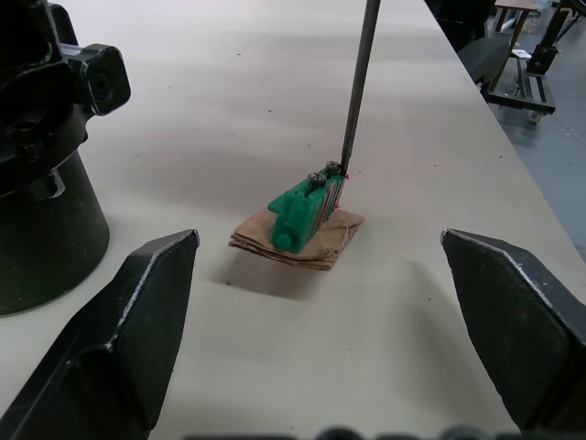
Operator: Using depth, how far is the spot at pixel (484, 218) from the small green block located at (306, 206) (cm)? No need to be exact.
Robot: 8 cm
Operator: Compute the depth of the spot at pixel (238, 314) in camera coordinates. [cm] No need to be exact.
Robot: 10 cm
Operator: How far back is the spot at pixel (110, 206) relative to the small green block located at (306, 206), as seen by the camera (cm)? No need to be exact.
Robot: 4 cm
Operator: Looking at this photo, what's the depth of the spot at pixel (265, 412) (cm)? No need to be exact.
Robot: 8 cm
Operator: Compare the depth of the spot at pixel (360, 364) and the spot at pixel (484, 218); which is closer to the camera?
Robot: The spot at pixel (360, 364)
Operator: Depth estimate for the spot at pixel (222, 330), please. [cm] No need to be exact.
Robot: 9 cm
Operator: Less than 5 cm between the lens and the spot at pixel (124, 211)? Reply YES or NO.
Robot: NO
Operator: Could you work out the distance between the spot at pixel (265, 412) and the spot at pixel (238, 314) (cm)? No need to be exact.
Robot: 3 cm
